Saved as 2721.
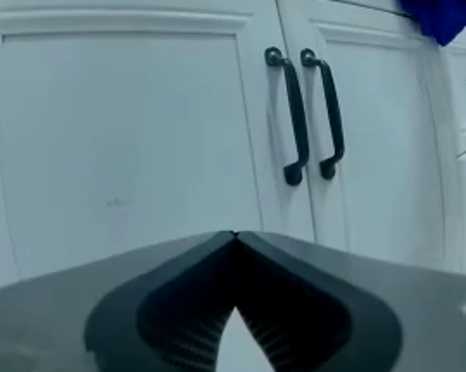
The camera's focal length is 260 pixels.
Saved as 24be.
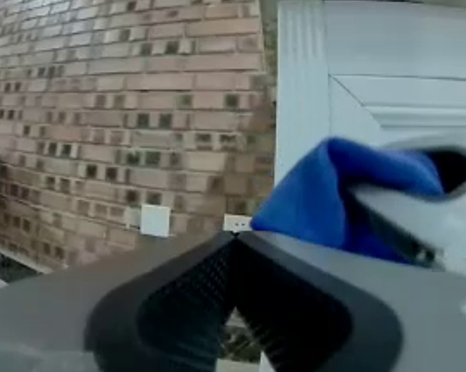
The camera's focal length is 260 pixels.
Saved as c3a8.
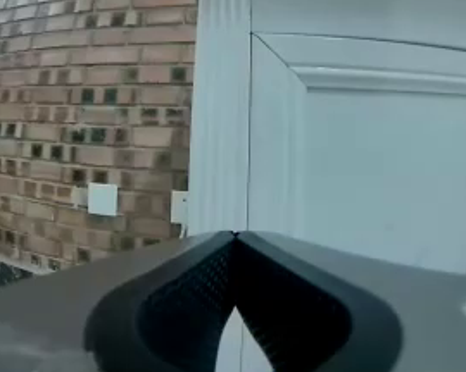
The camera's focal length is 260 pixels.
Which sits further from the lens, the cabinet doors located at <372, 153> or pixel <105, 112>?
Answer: Pixel <105, 112>
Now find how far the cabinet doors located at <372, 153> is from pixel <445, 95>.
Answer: 10.5 centimetres
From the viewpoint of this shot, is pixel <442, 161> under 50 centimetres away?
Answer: Yes
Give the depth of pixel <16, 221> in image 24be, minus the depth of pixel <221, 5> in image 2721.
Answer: 69.7 centimetres
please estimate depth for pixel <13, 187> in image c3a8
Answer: 72.0 centimetres
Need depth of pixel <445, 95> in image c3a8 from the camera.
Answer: 20.7 centimetres
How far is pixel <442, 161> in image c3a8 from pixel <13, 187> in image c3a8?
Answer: 104.4 centimetres
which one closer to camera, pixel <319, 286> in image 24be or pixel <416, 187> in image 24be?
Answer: Pixel <319, 286> in image 24be
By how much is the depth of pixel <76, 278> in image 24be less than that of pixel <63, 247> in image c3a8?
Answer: 66.2 centimetres
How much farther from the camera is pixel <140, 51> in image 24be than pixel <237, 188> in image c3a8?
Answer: 53.3 centimetres
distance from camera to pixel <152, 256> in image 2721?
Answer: 9.3 centimetres
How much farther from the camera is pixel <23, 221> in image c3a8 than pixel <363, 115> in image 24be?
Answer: 50.9 centimetres
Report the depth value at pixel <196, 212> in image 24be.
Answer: 74.6 centimetres
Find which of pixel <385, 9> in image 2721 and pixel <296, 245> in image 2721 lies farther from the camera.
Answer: Pixel <385, 9> in image 2721
